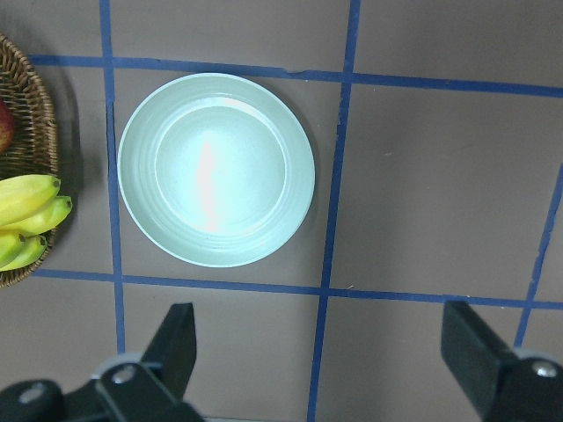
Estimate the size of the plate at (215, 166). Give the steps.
True size ≈ 19.6 cm
Edges: (118, 170), (313, 170)
Size in pixels = 313 − 118 = 195 px
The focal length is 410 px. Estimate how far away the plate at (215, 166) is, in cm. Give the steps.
Depth = focal length × true size ÷ size in pixels = 410 × 19.6 ÷ 195 = 41.2 cm
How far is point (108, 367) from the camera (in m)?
0.507
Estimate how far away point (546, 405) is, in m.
0.084
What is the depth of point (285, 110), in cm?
39.7
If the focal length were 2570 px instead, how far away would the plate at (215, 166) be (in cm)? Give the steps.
Depth = focal length × true size ÷ size in pixels = 2570 × 19.6 ÷ 195 = 258.3 cm
